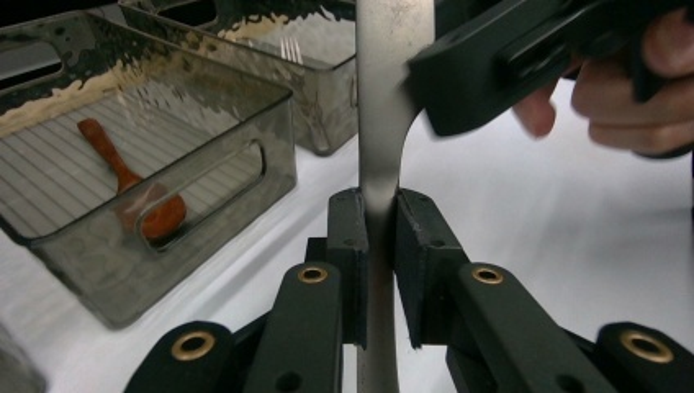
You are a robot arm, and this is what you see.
I need the actual distance from the knife located at (385,123) to point (442,94), not the on-screen one. The distance is about 1.7 cm.
Can you tell me which is farther away, point (475,285) or point (442,94)? Point (442,94), by depth.
depth of the knife located at (385,123) Roughly 9.5 cm from the viewpoint.
